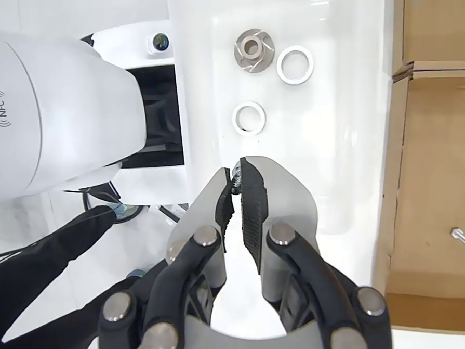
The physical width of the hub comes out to 5.5 cm.
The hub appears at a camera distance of 32.7 cm.
